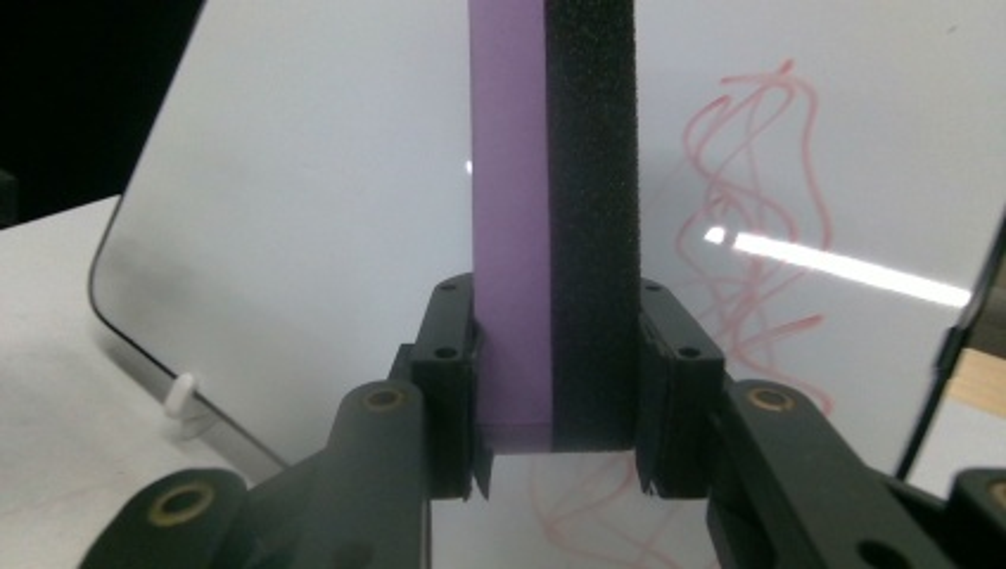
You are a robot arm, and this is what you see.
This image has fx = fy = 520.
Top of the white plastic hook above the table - 3.3 centimeters
